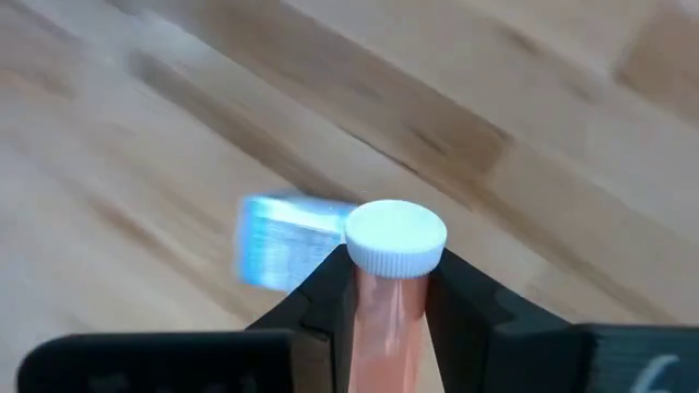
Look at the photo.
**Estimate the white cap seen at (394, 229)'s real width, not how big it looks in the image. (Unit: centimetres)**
2.4 centimeters

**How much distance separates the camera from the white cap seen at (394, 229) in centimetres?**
8.9 centimeters

